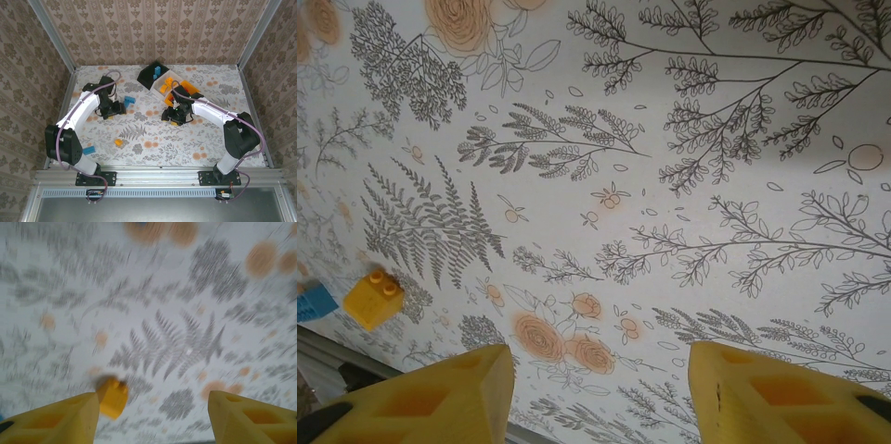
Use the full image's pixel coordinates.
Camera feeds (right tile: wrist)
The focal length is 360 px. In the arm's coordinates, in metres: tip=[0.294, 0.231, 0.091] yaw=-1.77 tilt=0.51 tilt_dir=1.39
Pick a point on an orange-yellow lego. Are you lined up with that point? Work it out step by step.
Orange-yellow lego: pixel (373, 298)
Where the gripper would land: (688, 233)
Gap right in the picture ≈ -0.242 m
Gap up in the picture ≈ -0.107 m
Picture right, in the arm's axes = (cos(yaw), sin(yaw)) = (cos(-1.77), sin(-1.77)) = (-0.198, -0.980)
Picture up, in the arm's axes = (-sin(yaw), cos(yaw)) = (0.980, -0.198)
Move = gap right × picture right + gap up × picture up = -0.242 × (-0.198, -0.980) + (-0.107) × (0.980, -0.198) = (-0.057, 0.258) m
New position = tip + move = (0.294, 0.231) + (-0.057, 0.258) = (0.237, 0.489) m
Distance to move = √((-0.057)² + 0.258²) = 0.264 m
Lined up (within 0.02 m)? 0.264 ≥ 0.02, so no
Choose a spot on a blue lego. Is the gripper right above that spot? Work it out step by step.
Blue lego: pixel (311, 303)
Where the gripper would land: (688, 233)
Gap right in the picture ≈ -0.379 m
Gap up in the picture ≈ -0.162 m
Picture right, in the arm's axes = (cos(yaw), sin(yaw)) = (cos(-1.77), sin(-1.77)) = (-0.198, -0.980)
Picture up, in the arm's axes = (-sin(yaw), cos(yaw)) = (0.980, -0.198)
Move = gap right × picture right + gap up × picture up = -0.379 × (-0.198, -0.980) + (-0.162) × (0.980, -0.198) = (-0.084, 0.403) m
New position = tip + move = (0.294, 0.231) + (-0.084, 0.403) = (0.210, 0.634) m
Distance to move = √((-0.084)² + 0.403²) = 0.412 m
Lined up (within 0.02 m)? 0.412 ≥ 0.02, so no
